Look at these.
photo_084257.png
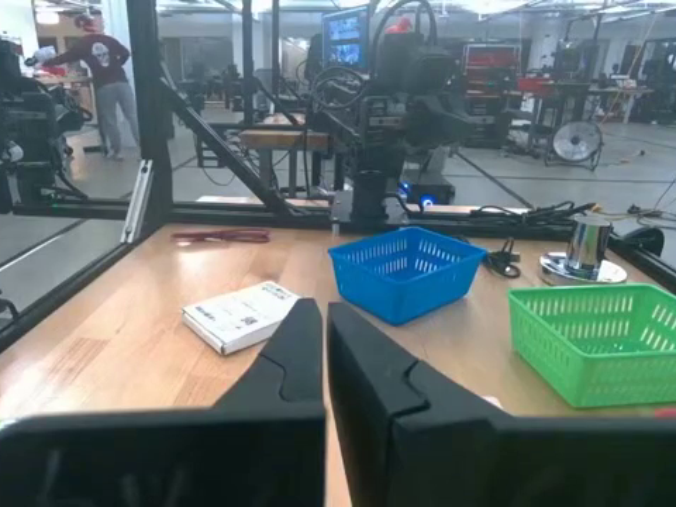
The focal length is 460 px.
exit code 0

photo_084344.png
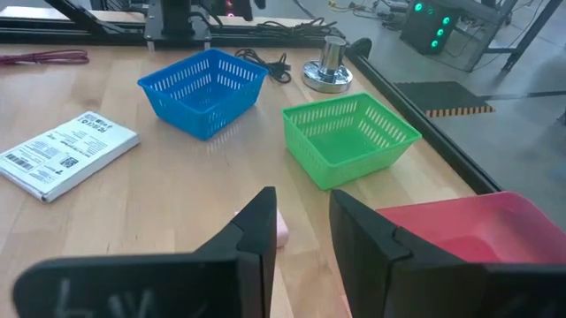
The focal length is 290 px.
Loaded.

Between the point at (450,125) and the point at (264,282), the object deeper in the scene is the point at (450,125).
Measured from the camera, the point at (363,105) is 43.1 centimetres away.
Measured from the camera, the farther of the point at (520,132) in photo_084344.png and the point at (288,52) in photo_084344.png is the point at (520,132) in photo_084344.png.
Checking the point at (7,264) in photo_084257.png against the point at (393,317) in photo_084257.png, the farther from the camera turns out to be the point at (7,264) in photo_084257.png.
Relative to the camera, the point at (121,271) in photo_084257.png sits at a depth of 58.2 centimetres.
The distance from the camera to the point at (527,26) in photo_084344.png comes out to 308.1 centimetres.
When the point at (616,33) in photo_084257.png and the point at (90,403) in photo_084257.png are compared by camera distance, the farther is the point at (616,33) in photo_084257.png.
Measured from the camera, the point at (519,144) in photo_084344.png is 216.4 centimetres away.
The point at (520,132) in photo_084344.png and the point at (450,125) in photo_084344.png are 61.0 centimetres apart.
